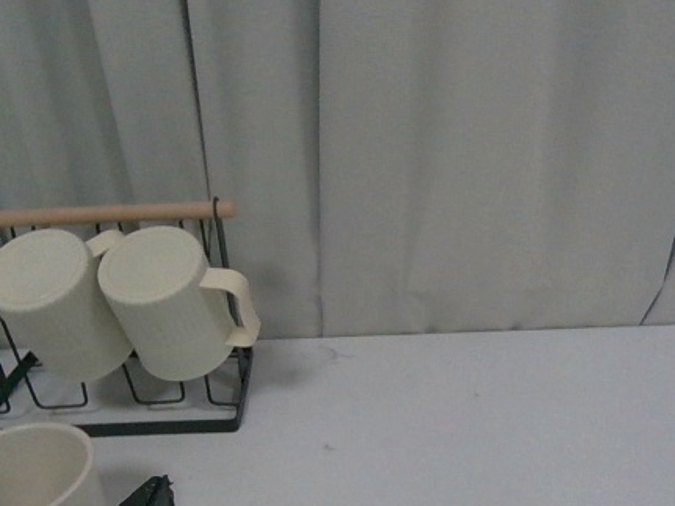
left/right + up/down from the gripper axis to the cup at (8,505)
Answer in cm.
23.3 centimetres left, 22.7 centimetres down
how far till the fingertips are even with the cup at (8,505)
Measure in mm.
220 millimetres
